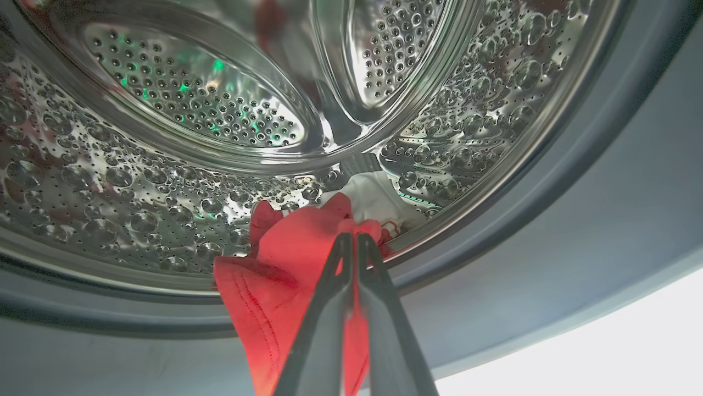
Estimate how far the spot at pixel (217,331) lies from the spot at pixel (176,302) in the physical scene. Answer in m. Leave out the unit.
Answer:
0.034
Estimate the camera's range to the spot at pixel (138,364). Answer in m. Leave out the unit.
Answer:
0.143
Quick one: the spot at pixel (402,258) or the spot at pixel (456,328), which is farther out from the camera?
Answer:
spot at pixel (402,258)
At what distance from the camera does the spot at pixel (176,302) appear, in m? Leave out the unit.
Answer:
0.178
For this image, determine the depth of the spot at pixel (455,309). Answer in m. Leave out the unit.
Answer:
0.151
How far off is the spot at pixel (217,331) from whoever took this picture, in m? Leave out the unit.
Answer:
0.178
